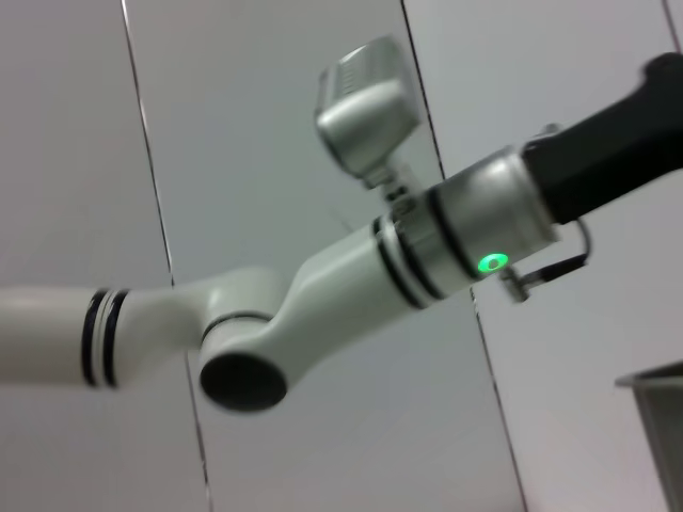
From the lens, pixel (183,189) is about 82.1 cm away.
From the lens, the box at (657,426) is about 33.8 cm away.
From the lens, pixel (206,216) is about 82.7 cm away.
From the lens, pixel (219,457) is about 77.5 cm away.
From the lens, pixel (22,249) is about 73.4 cm away.
